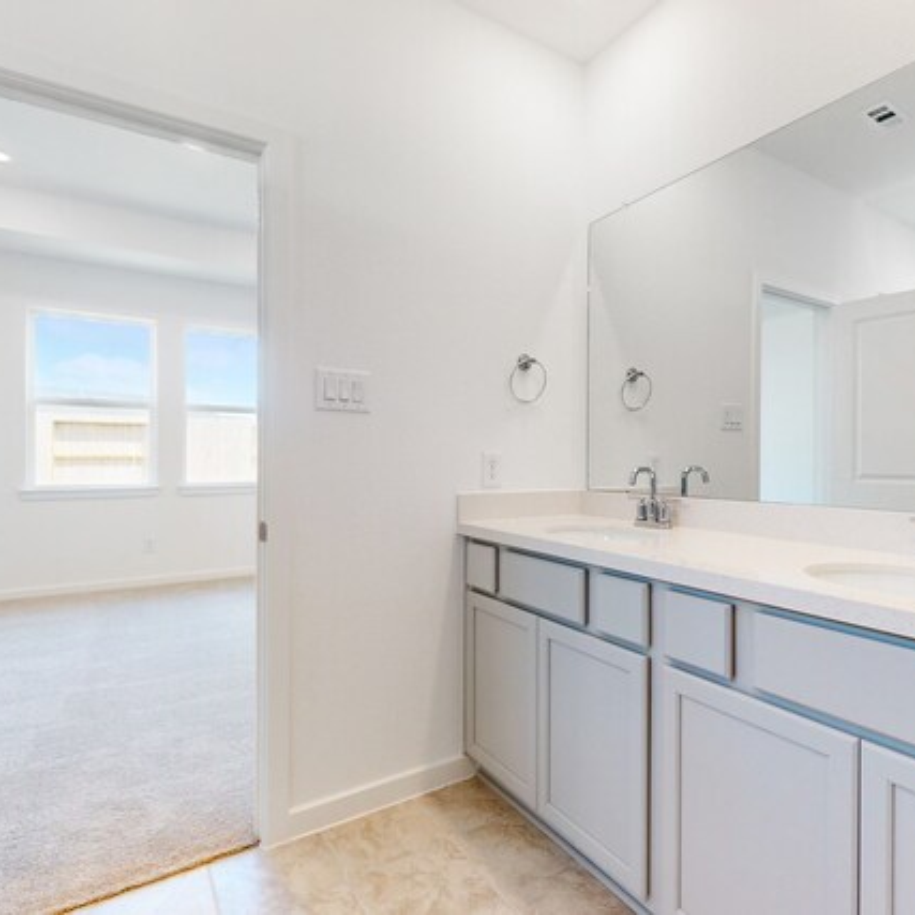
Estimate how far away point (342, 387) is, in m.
1.812
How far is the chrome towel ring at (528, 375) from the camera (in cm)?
221.3
